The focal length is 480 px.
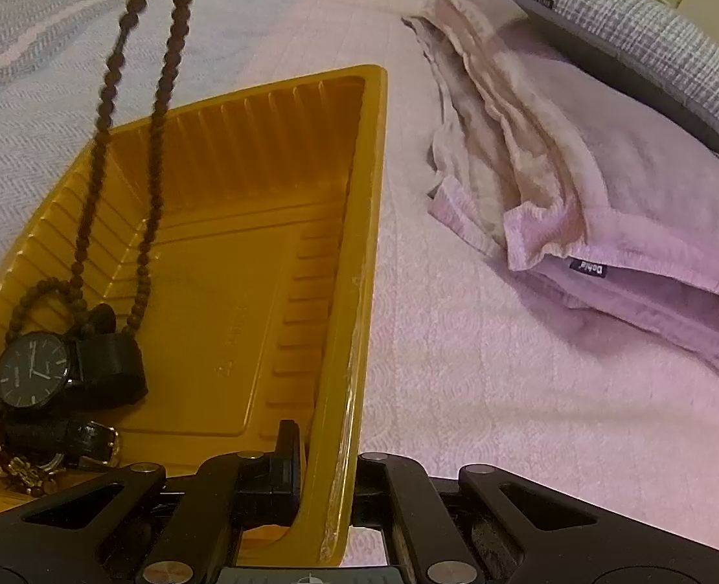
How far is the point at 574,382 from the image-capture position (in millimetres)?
356

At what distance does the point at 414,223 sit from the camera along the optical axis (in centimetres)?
39.4

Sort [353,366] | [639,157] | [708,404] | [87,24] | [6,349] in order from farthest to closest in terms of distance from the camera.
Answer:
[87,24] → [708,404] → [639,157] → [6,349] → [353,366]

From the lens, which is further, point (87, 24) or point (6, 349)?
point (87, 24)

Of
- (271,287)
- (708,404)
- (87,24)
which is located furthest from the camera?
(87,24)

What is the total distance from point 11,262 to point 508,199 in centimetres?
40.9

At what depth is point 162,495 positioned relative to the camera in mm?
76

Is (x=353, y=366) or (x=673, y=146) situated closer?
(x=353, y=366)

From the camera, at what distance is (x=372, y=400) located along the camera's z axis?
0.913 ft

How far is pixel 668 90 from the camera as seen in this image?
1.452ft

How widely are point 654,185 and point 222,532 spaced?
0.398 m

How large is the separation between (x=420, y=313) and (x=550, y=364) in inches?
4.65

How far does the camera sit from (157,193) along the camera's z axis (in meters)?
0.300

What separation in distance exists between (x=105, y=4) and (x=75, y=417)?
607 millimetres

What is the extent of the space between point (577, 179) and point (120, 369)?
1.096 ft

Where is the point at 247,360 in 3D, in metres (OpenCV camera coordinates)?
(-0.051, 0.031, 0.213)

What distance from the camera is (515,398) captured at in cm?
32.5

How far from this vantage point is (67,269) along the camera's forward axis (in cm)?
24.3

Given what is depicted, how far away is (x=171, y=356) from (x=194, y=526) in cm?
17.2

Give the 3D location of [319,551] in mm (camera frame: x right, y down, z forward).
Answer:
(-7, 52, 88)

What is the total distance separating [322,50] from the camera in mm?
614

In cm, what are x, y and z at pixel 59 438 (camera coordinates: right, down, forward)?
(-12.7, 6.2, 17.0)

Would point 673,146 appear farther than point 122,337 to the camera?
Yes
